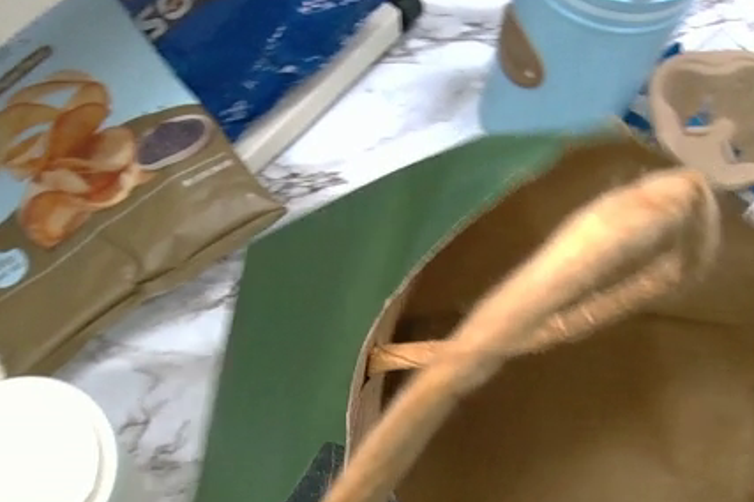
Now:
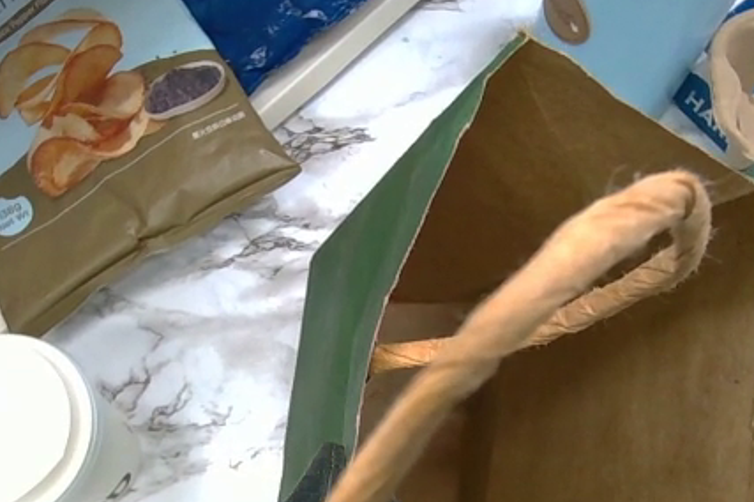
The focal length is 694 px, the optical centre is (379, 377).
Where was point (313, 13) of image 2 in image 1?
[288, 68]
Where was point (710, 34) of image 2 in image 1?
[646, 76]
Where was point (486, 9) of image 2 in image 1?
[440, 61]
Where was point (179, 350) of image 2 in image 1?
[177, 390]
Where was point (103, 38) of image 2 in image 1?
[90, 96]
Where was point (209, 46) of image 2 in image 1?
[194, 101]
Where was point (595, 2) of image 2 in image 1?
[548, 51]
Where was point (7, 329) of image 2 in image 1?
[7, 378]
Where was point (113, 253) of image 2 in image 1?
[112, 298]
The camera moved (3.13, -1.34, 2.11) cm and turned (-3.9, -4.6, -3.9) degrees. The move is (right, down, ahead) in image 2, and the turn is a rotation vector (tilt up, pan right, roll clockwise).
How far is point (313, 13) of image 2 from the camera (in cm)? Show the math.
Same point in image 1: (288, 68)
Lens distortion: small
With the camera's turn undone = (288, 68) rotated by (3.9, 4.6, 3.9) degrees = (365, 8)
Disparity in x = 365 - 313 = 52 px
Pixels from centre = 365 - 379 = -14 px
Depth = (focal length × move right - pixels from centre × move ahead) / disparity = (694 × 3.13 - (-14) × 2.11) / 52 = (2172.22 - (-29.54)) / 52 = 2201.76 / 52 = 42.3 cm
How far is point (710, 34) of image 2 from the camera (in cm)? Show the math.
Same point in image 1: (646, 76)
Lens distortion: small
With the camera's turn undone = (646, 76) rotated by (3.9, 4.6, 3.9) degrees = (746, 28)
Disparity in x = 746 - 710 = 36 px
Pixels from centre = 746 - 379 = 367 px
Depth = (focal length × move right - pixels from centre × move ahead) / disparity = (694 × 3.13 - 367 × 2.11) / 36 = (2172.22 - 774.37) / 36 = 1397.85 / 36 = 38.8 cm
